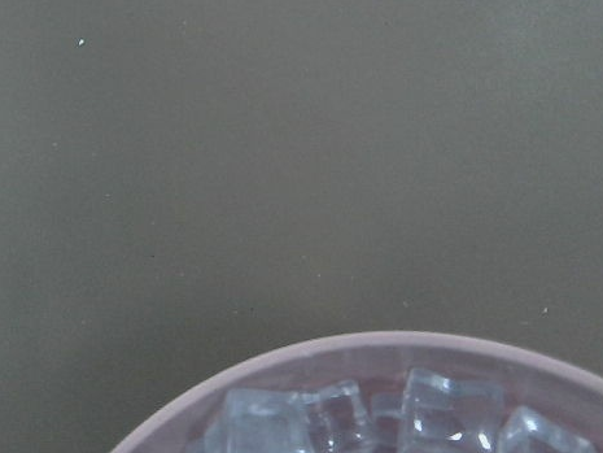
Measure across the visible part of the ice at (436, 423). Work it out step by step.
Physical span ~ 2.7 cm
Edge pixels: (404, 417), (497, 435)
Apparent span = sqrt((497 - 404)**2 + (435 - 417)**2) = 95 px
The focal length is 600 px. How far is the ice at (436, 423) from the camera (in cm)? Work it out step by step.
Distance = focal length * physical span / apparent span = 600 * 2.7 / 95 = 17.1 cm
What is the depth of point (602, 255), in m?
0.236
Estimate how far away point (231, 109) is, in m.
0.292
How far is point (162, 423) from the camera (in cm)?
17.8
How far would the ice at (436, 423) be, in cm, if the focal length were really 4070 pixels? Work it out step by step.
Distance = focal length * physical span / apparent span = 4070 * 2.7 / 95 = 115.7 cm
